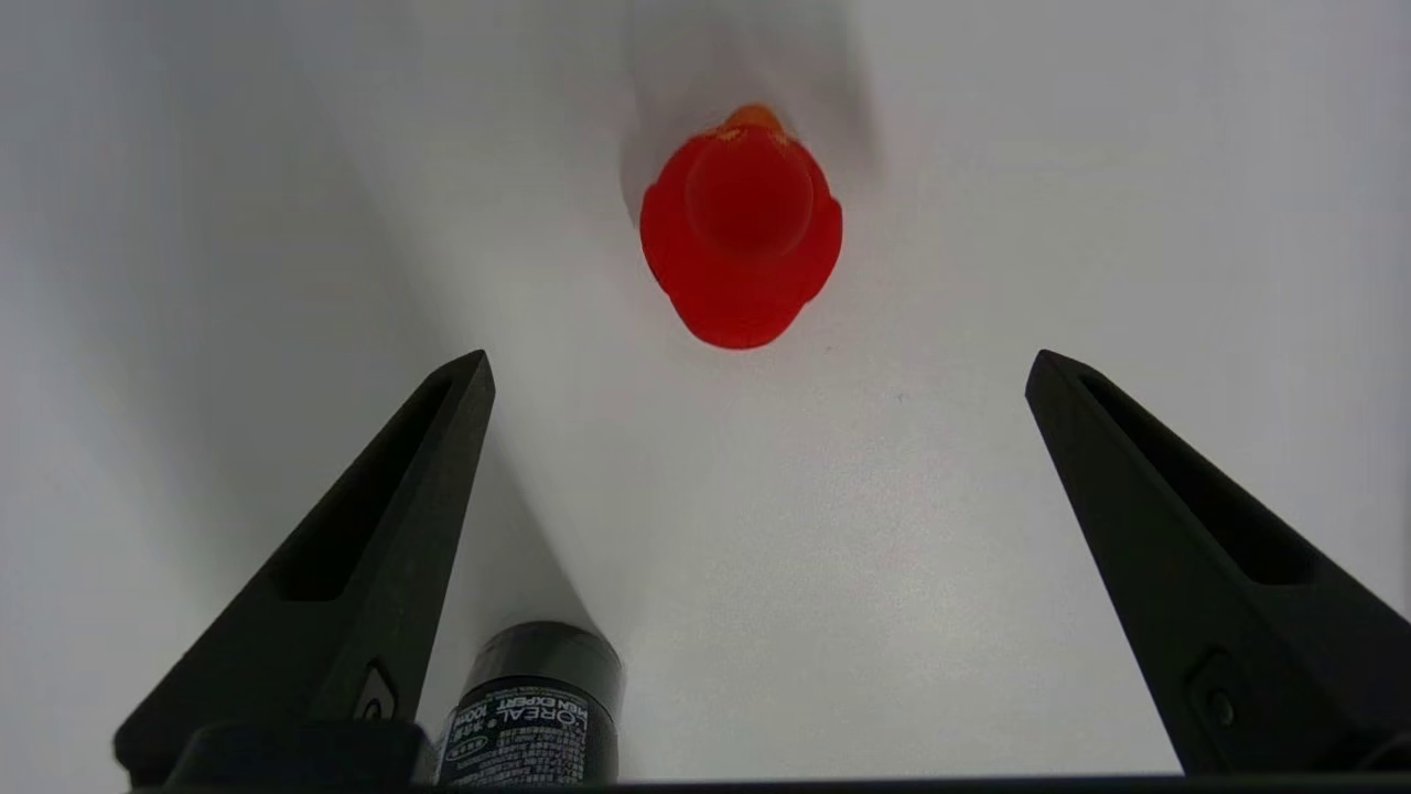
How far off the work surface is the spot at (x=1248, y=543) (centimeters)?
~11.7 centimetres.
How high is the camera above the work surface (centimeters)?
~18.9 centimetres.
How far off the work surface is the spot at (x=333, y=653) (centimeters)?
~13.3 centimetres.
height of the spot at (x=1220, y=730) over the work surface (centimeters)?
~12.7 centimetres.
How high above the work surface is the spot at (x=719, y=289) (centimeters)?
~2.7 centimetres.
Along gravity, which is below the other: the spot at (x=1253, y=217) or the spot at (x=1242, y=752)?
The spot at (x=1253, y=217).
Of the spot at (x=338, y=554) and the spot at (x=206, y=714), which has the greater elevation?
The spot at (x=206, y=714).
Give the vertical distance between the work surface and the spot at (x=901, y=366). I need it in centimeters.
~0.0 centimetres.
